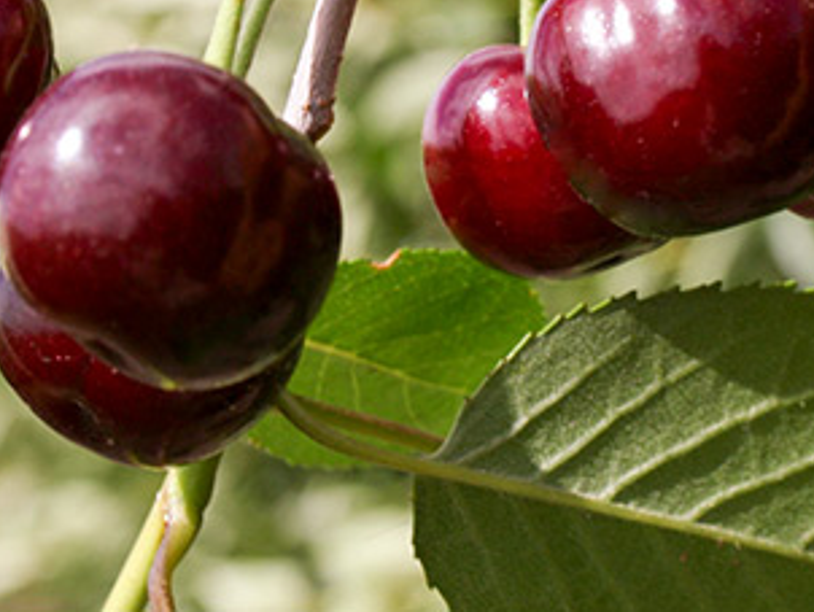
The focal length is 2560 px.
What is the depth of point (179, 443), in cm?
18.2
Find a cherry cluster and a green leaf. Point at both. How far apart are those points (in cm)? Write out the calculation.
Cherry cluster: pixel (715, 98), depth ≈ 17.2 cm
Green leaf: pixel (405, 343), depth ≈ 21.2 cm
Gap across the image ≈ 2.9 cm
Depth gap = 21.2 - 17.2 = 4.0 cm
Total distance = sqrt(gap across the image^2 + depth gap^2) = sqrt(2.9^2 + 4.0^2) = 4.9 cm
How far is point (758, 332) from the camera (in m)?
0.188
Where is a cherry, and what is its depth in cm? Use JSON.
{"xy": [702, 76], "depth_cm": 17.1}
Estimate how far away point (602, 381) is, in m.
0.191
